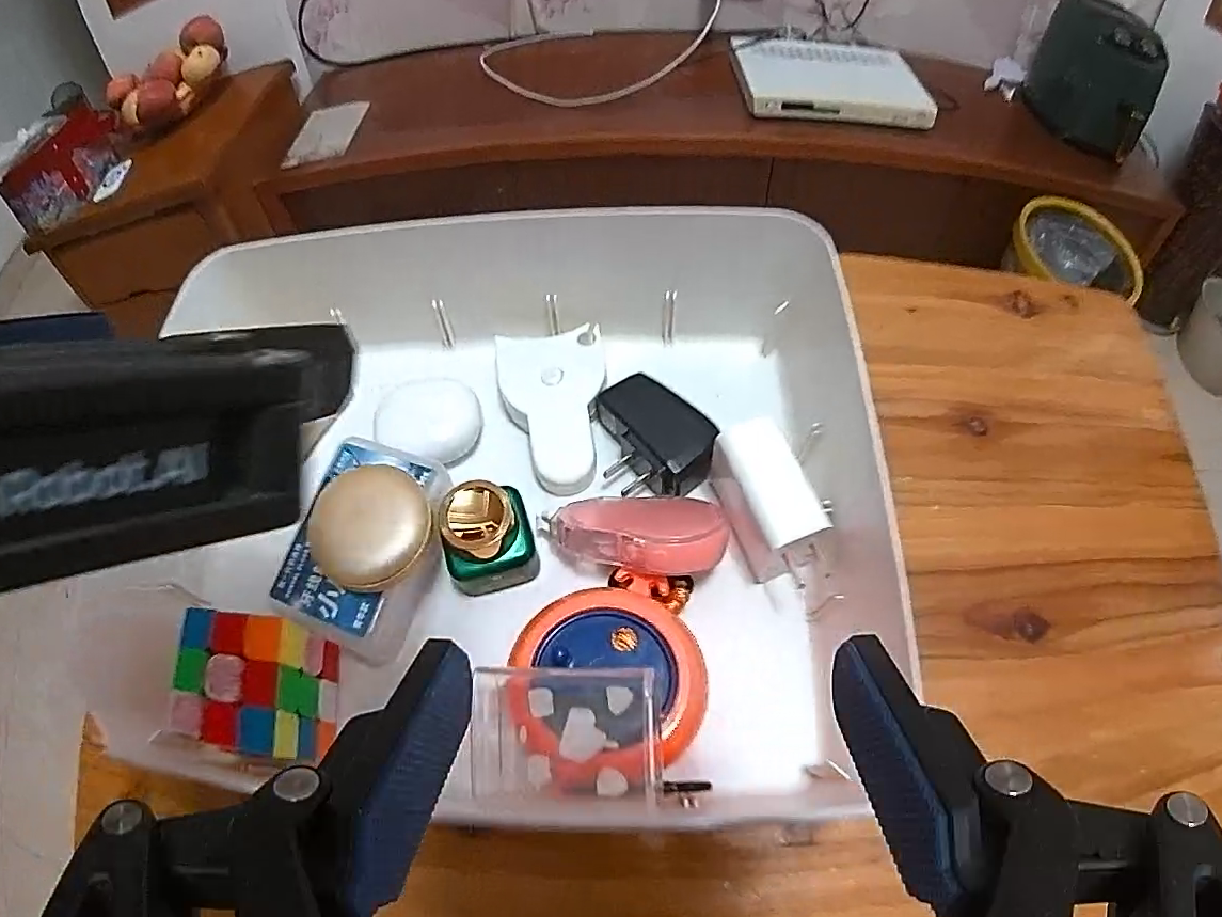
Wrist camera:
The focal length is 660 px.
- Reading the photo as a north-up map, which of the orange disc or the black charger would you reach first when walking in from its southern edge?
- The orange disc.
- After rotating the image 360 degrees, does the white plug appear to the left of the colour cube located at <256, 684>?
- No.
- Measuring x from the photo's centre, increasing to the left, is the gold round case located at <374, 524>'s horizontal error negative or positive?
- Positive.
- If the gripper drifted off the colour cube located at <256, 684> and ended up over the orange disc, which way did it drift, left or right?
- Right.
